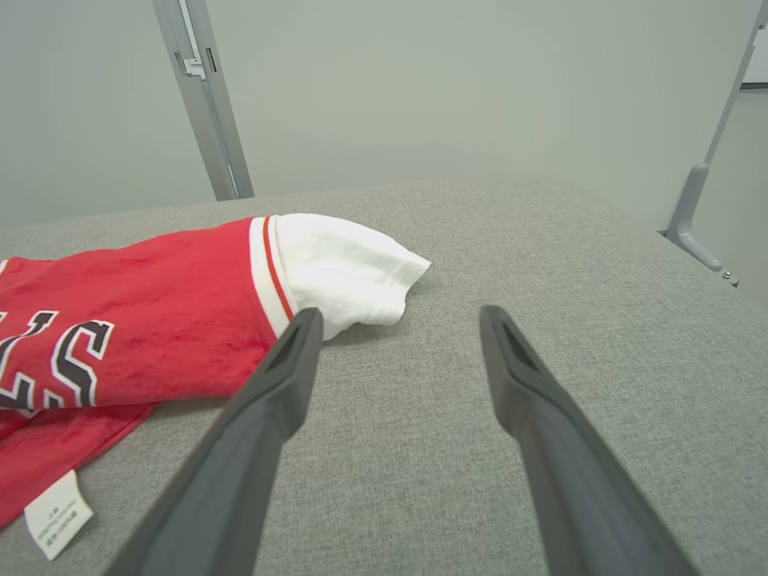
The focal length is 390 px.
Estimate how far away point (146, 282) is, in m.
0.227
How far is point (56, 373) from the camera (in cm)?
18.7
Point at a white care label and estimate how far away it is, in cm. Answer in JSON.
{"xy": [57, 513], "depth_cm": 17.3}
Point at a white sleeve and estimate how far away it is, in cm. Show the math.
Position in the image: (352, 270)
Edge pixels: (276, 243), (402, 313)
Apparent size = sqrt((402 - 276)**2 + (313 - 243)**2) = 144 px
Physical size ~ 9.2 cm
Depth = focal length * physical size / apparent size = 390 * 9.2 / 144 = 24.9 cm
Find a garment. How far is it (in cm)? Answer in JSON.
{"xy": [36, 350], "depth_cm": 19.0}
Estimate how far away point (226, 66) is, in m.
0.648
